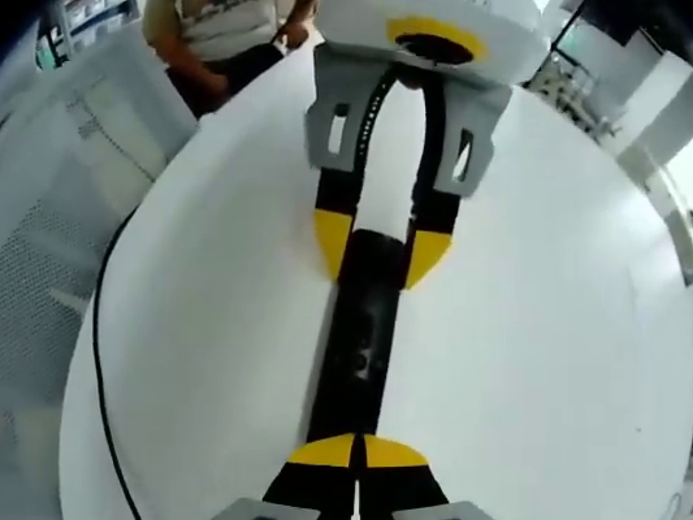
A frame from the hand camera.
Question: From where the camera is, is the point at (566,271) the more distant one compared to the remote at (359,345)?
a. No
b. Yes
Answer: b

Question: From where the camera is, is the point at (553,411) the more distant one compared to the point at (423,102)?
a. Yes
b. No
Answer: b

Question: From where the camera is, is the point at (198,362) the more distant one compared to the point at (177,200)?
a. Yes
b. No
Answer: b

